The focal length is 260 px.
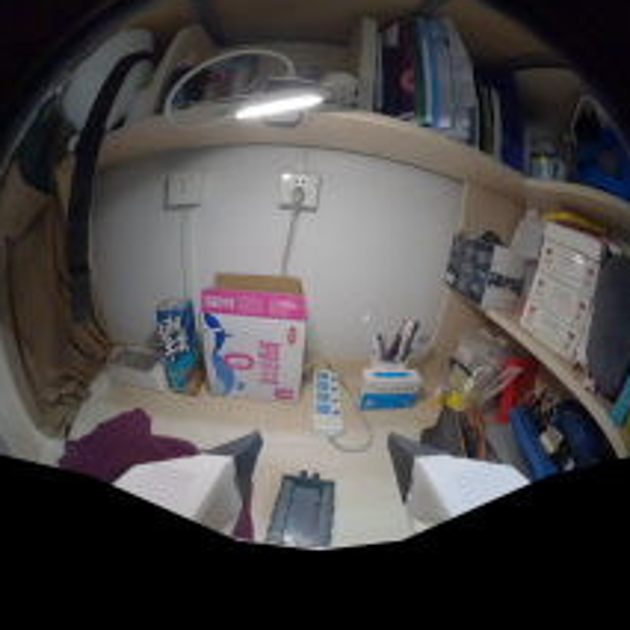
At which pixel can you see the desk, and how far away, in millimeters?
(270,415), 559 millimeters

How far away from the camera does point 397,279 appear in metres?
0.70

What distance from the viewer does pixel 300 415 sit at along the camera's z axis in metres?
0.57

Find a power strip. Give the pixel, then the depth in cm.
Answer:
[329, 400], 57.9 cm

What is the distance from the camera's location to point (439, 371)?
29.30 inches

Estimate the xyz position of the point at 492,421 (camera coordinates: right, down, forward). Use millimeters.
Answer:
(468, 281, 519)

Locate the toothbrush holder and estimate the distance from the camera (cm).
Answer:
(380,362), 61.5 cm

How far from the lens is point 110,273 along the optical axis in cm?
61.9

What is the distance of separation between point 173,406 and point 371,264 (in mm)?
629

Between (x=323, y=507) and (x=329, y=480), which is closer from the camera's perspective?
(x=323, y=507)

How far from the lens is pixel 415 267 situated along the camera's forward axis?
0.69 m

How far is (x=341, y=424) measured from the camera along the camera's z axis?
0.51 metres

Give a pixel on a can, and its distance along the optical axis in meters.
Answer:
[178, 347], 0.518 meters

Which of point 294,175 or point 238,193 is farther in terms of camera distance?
point 238,193

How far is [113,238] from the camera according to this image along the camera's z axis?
57.6cm

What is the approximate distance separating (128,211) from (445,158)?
31.72 inches

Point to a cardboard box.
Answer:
(255, 338)

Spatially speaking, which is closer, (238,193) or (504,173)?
(504,173)

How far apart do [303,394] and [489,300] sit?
1.651 feet

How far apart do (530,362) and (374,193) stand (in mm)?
649

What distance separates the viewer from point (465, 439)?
412 mm

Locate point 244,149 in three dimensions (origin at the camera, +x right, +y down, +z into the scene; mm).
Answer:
(-178, -414, 530)
